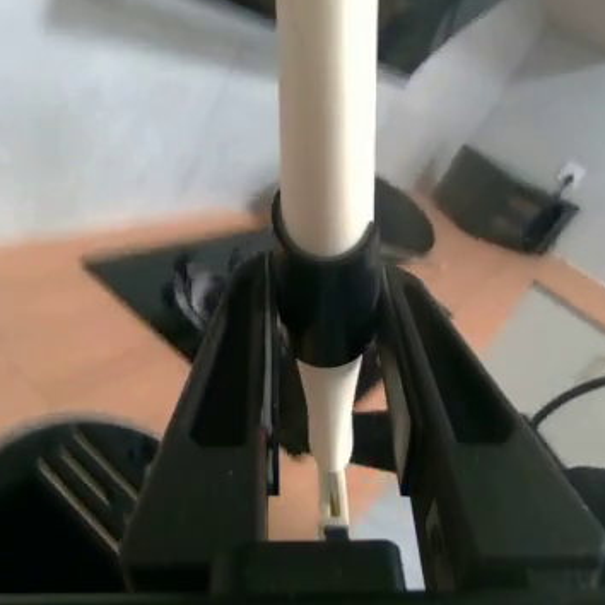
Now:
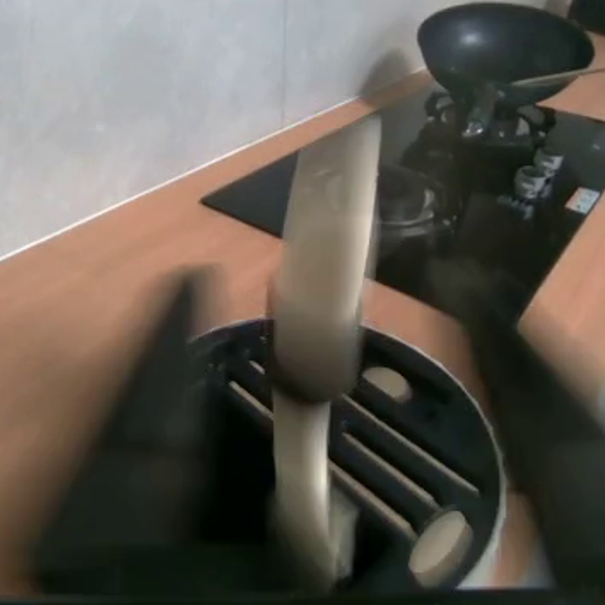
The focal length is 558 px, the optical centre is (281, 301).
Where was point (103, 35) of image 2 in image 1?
[45, 101]
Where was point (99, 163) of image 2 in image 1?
out of view
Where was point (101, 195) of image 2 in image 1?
out of view
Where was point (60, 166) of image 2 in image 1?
out of view
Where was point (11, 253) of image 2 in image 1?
out of view
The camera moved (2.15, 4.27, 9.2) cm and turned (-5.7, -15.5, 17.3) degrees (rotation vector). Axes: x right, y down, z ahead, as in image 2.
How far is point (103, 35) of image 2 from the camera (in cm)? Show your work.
In image 1: (45, 101)
Lens distortion: small
With the camera's turn undone = (45, 101) rotated by (5.7, 15.5, -17.3) degrees = (149, 111)
Shift in y = 111 − 35 = 76 px
Pixels from centre = 111 − 301 = -190 px
Depth = (focal length × move down − pixels from centre × move ahead) / shift = (558 × 4.27 − (-190) × 9.2) / 76 = (2382.66 − (-1748)) / 76 = 4130.66 / 76 = 54.4 cm
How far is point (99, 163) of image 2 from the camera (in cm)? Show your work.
In image 1: out of view, so can't triangulate
Depth ≈ 60.0 cm
